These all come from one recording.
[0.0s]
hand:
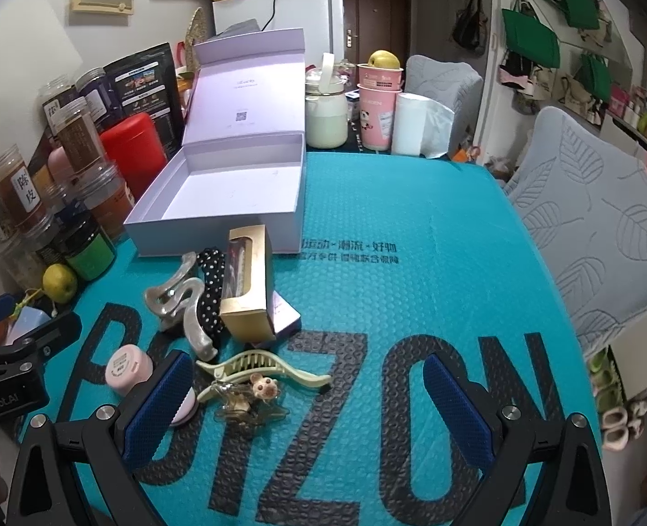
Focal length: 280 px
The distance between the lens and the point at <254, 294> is 8.1 inches.
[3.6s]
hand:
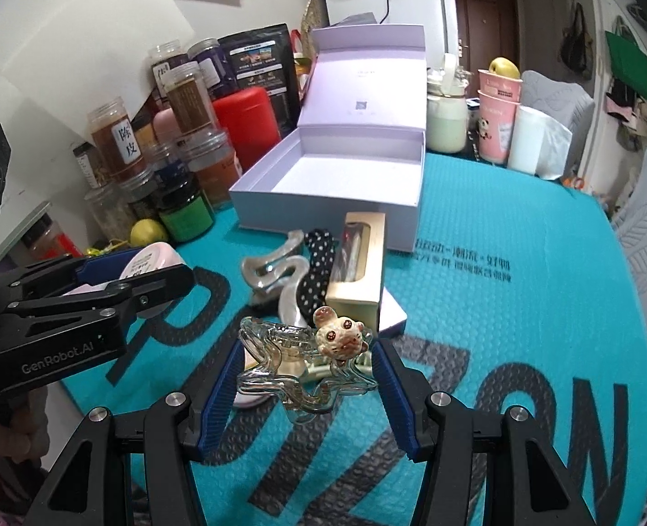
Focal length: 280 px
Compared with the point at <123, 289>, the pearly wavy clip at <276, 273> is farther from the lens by 5.5 inches.
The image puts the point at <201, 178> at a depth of 14.2 inches.
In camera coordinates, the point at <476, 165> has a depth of 16.2 inches.
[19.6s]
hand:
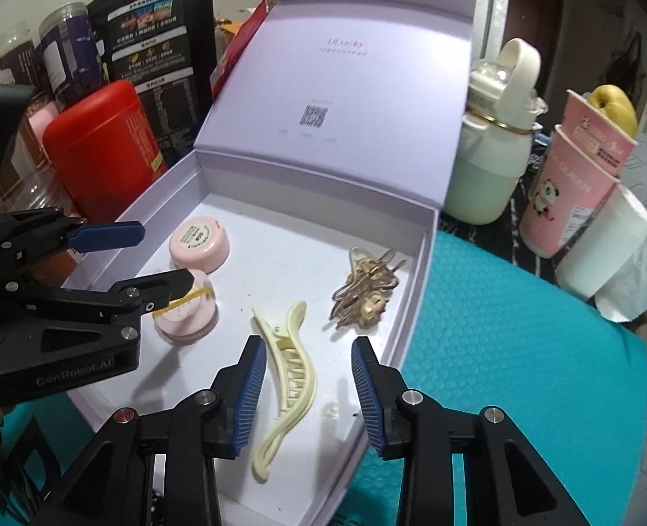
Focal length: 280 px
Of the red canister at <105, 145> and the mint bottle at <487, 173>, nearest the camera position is the red canister.
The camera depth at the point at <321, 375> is 6.6 inches.
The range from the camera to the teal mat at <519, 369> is 6.5 inches.
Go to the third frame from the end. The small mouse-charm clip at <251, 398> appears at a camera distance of 7.3 inches.
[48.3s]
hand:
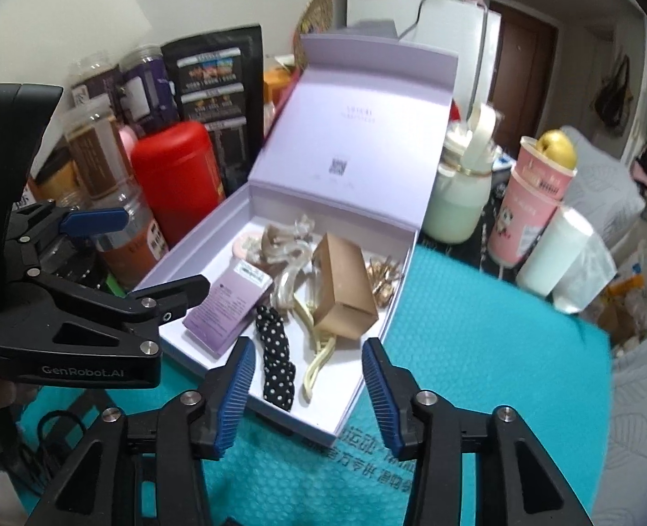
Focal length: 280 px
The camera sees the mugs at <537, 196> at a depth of 10.3 inches.
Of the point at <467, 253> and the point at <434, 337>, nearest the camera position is the point at <434, 337>.
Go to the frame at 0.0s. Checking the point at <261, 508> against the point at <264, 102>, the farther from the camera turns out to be the point at <264, 102>.
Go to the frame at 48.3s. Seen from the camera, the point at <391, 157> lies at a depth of 12.0 inches.
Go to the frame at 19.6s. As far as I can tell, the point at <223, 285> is 8.2 inches from the camera.
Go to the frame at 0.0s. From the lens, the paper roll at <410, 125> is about 18.4 inches away.
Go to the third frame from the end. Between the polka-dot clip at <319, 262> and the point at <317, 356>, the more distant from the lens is the polka-dot clip at <319, 262>.
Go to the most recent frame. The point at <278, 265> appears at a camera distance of 11.0 inches.
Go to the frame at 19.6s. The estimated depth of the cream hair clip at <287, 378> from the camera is 5.9 inches.
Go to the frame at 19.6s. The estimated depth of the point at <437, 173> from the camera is 7.0 inches.
